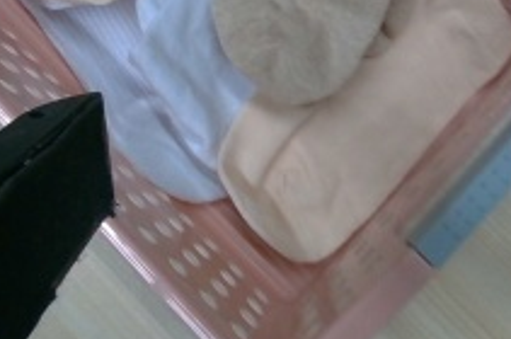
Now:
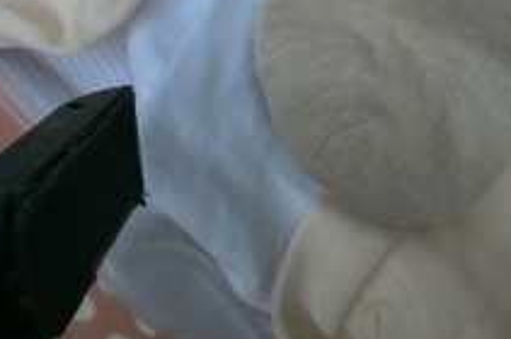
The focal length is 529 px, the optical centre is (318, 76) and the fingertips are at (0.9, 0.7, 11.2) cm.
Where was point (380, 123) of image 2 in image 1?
[282, 43]
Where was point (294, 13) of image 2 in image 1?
out of view
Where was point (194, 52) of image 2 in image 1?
[176, 4]
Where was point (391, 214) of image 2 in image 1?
[288, 95]
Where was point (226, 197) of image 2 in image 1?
[191, 87]
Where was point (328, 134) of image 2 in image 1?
[252, 49]
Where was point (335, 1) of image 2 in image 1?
out of view
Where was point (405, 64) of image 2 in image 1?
[298, 14]
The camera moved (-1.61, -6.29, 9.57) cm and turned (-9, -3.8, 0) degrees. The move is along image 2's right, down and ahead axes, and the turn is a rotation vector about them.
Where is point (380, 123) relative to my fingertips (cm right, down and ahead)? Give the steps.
In image 1: (282, 43)
Lens distortion: small
Corrected for the turn = (282, 43) rotated by (9, 3.8, 0) degrees = (317, -42)
Parallax in y = -42 − 123 = -165 px
Pixels from centre = -42 − 76 = -118 px
Depth = (focal length × move down − pixels from centre × move ahead) / parallax = (529 × (-6.29) − (-118) × 9.57) / (-165) = (-3327.41 − (-1129.26)) / (-165) = -2198.15 / (-165) = 13.3 cm
Right of the camera = (x − centre x) × depth / focal length = (380 − 318) × 13.3 / 529 = 1.6 cm
Down from the camera = (y − centre y) × depth / focal length = (123 − 76) × 13.3 / 529 = 1.2 cm
Offset = (right, down, depth) − fingertips = (1.6, 1.2, 13.3) − (0.9, 0.7, 11.2) = (0.7, 0.5, 2.1) cm
Between the fingers? no
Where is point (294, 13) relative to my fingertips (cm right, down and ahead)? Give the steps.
In image 1: out of view, so can't triangulate
Depth ≈ 14.1 cm
Right of the camera = (x − centre x) × depth / focal length = (294 − 318) × 14.1 / 529 = -0.6 cm
Down from the camera = (y − centre y) × depth / focal length = (13 − 76) × 14.1 / 529 = -1.7 cm
Offset = (right, down, depth) − fingertips = (-0.6, -1.7, 14.1) − (0.9, 0.7, 11.2) = (-1.5, -2.4, 2.9) cm
Between the fingers? no
